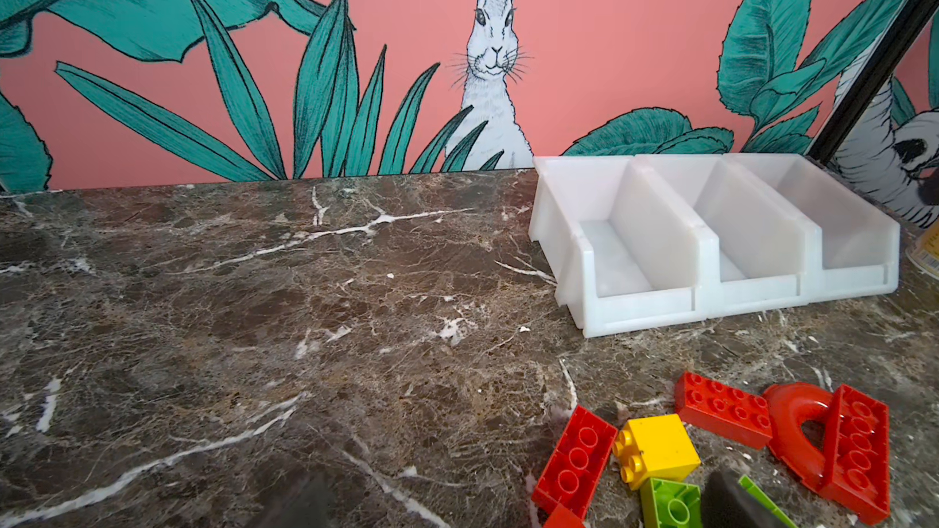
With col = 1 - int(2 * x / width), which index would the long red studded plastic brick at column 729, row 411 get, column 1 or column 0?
column 0

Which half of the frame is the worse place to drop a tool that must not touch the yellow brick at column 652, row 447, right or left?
right

